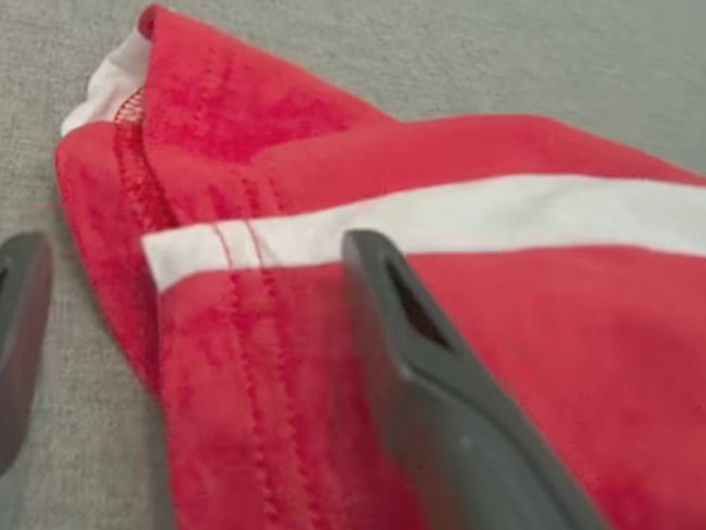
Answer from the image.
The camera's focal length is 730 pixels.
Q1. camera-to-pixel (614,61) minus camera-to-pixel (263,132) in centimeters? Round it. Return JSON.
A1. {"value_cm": 13}

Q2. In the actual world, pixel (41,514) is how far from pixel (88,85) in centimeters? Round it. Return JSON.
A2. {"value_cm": 9}

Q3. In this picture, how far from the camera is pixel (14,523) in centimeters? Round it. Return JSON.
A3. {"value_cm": 10}

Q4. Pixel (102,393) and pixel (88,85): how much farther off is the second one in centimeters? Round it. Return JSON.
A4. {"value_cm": 3}

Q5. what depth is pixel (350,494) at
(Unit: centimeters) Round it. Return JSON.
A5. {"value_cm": 11}

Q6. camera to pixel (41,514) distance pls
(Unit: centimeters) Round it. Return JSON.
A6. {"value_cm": 10}

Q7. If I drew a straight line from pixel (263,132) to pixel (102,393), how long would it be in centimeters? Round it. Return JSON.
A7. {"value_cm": 6}

